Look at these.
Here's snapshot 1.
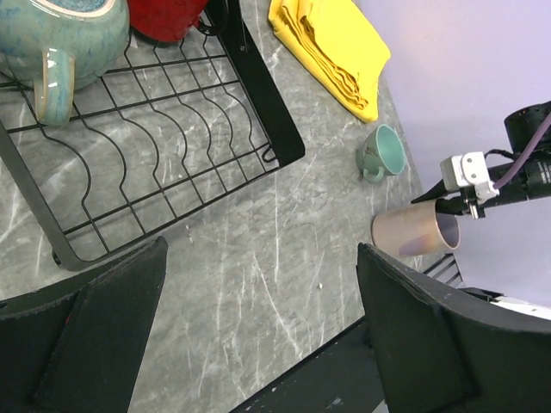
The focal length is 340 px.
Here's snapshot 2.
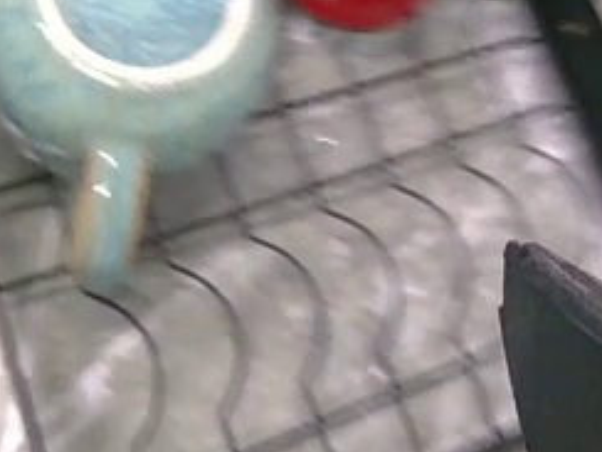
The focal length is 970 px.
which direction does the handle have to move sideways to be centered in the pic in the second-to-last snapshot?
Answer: Right
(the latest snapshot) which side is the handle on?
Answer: Left
